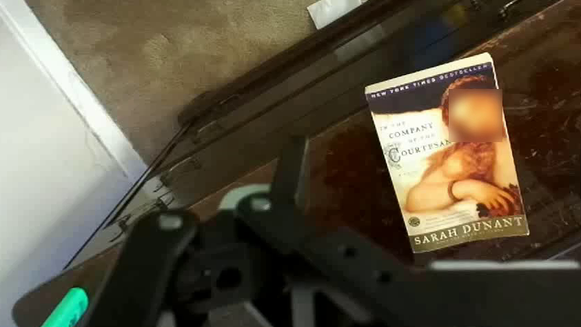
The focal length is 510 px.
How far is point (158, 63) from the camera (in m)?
1.345
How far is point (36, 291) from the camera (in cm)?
62.3
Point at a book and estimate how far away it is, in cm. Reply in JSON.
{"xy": [452, 213], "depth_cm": 58.8}
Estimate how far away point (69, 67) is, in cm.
131.9
